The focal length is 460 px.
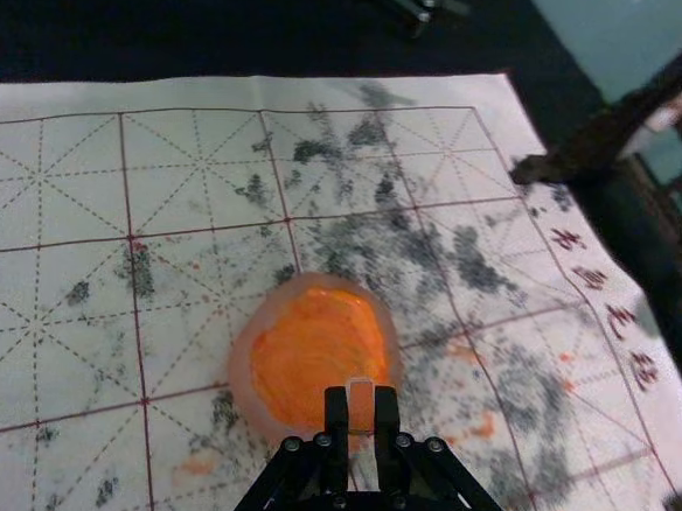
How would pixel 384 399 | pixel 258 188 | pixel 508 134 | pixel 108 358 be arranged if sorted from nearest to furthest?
pixel 384 399
pixel 108 358
pixel 258 188
pixel 508 134

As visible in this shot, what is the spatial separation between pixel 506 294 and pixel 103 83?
0.326m

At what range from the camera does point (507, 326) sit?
30.8cm

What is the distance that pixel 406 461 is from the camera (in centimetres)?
13.0

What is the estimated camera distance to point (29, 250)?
0.856 feet

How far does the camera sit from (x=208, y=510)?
221mm

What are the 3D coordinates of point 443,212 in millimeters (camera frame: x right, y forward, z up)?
(77, 347, 32)

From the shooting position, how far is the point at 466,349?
0.294 meters

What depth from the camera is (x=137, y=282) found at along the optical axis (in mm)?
266

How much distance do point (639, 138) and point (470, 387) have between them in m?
0.209

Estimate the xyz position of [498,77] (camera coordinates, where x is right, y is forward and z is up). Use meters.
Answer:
(0.152, 0.443, 0.173)

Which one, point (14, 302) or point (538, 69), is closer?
point (14, 302)

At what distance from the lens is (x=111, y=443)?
0.225m

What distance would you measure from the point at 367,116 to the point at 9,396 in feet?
0.998

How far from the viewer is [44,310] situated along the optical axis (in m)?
0.247

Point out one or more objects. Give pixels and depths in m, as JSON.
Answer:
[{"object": "small block", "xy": [361, 404], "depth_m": 0.151}]

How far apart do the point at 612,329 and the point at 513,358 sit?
0.085m

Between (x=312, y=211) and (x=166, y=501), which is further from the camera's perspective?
(x=312, y=211)
